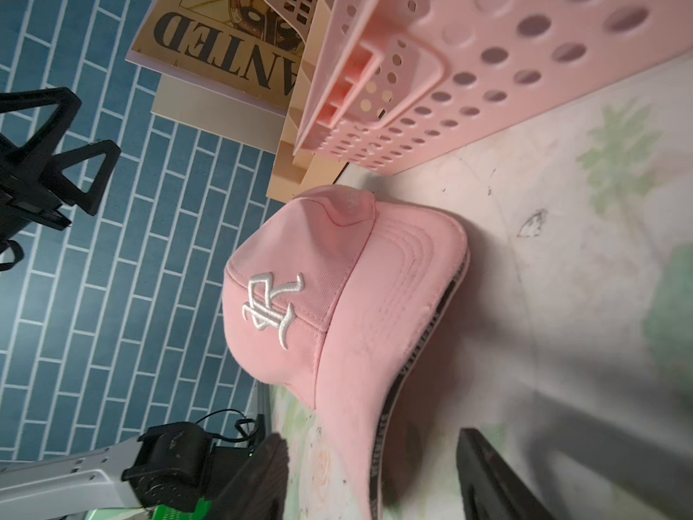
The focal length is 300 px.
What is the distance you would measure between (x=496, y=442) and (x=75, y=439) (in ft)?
2.914

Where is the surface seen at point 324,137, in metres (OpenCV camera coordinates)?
(-0.014, -0.076, 0.204)

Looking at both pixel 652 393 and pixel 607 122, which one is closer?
pixel 652 393

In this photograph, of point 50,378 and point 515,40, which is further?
point 50,378

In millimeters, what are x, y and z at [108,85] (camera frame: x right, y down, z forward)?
(-444, -304, 601)

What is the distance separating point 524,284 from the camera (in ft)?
0.349

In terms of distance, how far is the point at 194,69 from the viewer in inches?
17.48

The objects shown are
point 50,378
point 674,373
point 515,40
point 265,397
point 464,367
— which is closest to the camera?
point 674,373

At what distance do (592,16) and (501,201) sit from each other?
64 millimetres

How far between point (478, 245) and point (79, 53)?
2.571ft

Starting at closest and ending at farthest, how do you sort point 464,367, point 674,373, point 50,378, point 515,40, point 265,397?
point 674,373, point 515,40, point 464,367, point 265,397, point 50,378

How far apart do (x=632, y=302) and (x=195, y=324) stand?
2.492 feet

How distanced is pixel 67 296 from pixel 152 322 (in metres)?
0.148

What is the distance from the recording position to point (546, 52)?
8.7cm

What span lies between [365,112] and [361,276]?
0.262 ft

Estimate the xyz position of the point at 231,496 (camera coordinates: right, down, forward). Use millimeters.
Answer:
(-26, 51, 69)

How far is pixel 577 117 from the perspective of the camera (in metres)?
0.103

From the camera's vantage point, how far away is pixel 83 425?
65.8cm

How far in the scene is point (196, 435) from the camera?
1.311 feet

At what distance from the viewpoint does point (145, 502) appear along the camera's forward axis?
1.201ft

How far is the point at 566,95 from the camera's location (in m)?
0.104

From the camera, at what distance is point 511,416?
0.098m

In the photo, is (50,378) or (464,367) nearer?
(464,367)
